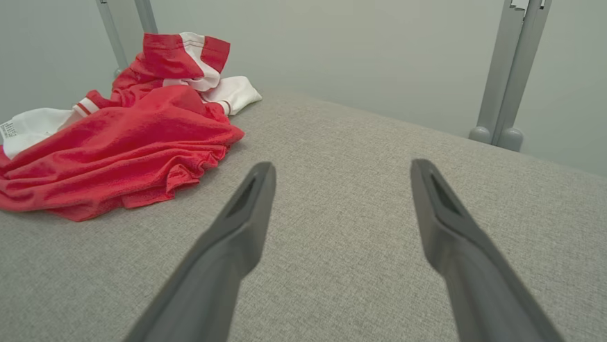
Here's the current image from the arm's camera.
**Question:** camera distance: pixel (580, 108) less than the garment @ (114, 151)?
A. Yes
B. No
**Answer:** B. No

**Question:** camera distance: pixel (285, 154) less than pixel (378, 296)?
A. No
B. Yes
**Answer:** A. No

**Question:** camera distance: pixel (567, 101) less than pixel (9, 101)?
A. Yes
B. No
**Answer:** A. Yes

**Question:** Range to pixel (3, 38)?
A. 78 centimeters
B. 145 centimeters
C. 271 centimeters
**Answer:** A. 78 centimeters

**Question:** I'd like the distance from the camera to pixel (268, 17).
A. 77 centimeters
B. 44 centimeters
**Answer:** A. 77 centimeters

